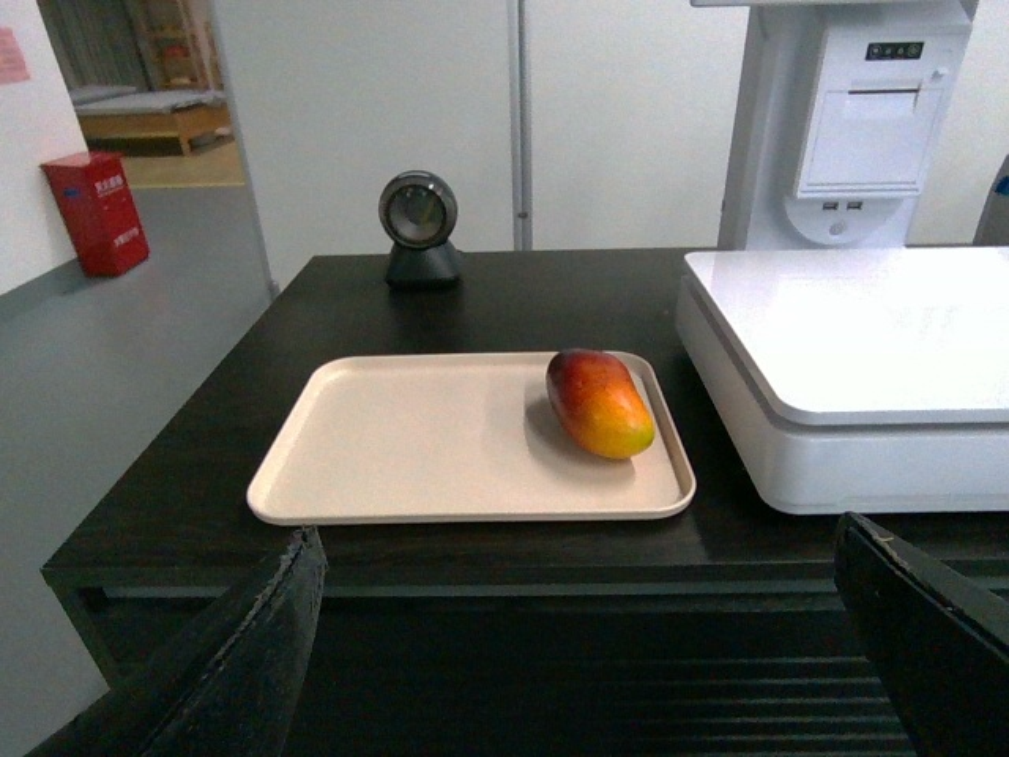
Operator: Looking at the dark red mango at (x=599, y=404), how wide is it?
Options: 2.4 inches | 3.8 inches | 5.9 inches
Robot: 2.4 inches
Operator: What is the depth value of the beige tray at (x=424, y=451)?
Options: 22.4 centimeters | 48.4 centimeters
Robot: 48.4 centimeters
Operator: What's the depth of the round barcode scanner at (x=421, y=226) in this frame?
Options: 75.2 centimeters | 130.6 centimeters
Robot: 75.2 centimeters
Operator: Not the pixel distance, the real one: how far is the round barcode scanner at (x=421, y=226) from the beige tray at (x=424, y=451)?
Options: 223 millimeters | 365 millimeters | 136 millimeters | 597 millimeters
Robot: 365 millimeters
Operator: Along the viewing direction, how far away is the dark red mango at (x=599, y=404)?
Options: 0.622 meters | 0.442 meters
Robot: 0.442 meters
